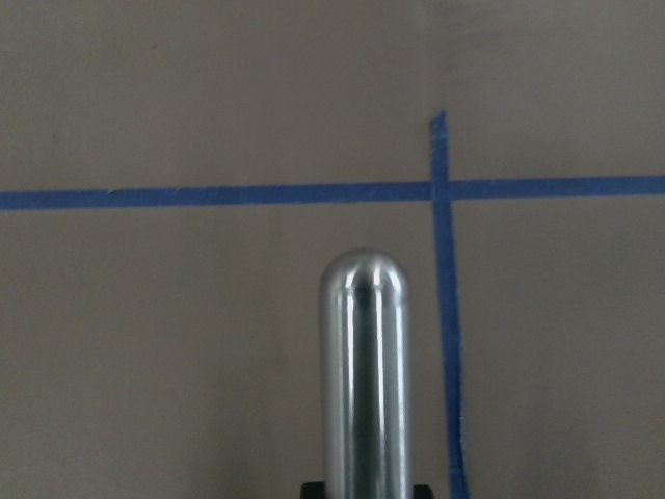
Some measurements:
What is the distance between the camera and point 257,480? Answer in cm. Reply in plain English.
About 23.1 centimetres from the camera.
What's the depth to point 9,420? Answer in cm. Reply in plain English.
About 23.7 centimetres.
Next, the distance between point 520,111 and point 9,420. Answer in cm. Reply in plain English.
My estimate is 29.7 centimetres.
